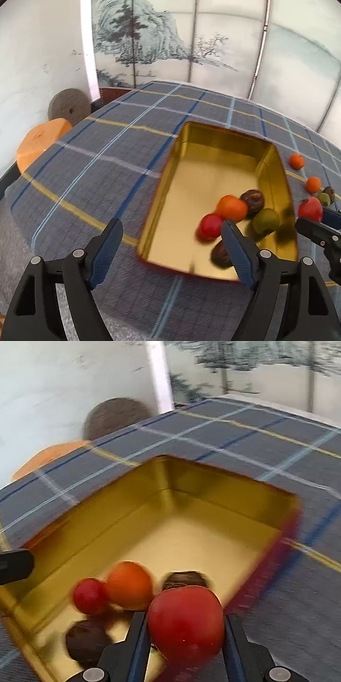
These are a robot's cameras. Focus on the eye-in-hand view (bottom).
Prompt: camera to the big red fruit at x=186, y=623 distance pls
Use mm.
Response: 95 millimeters

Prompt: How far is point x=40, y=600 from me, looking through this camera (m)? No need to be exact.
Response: 0.24 meters

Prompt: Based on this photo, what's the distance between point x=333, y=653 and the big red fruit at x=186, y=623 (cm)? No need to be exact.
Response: 14 centimeters

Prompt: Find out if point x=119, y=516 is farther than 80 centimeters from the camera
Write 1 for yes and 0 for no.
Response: 0

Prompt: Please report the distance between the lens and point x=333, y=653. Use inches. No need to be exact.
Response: 6 inches

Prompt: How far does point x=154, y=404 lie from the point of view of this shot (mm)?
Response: 1819 millimeters

